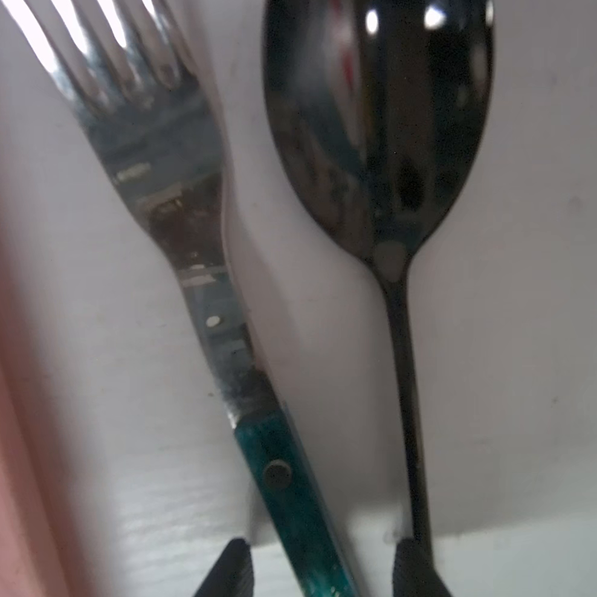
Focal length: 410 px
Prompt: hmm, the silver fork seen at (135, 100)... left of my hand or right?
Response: Left.

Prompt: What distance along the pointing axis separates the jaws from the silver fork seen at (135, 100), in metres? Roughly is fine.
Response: 0.02 m.

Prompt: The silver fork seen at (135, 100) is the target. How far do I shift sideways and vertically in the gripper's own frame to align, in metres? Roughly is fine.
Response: Left 0.04 m, then up 0.09 m.

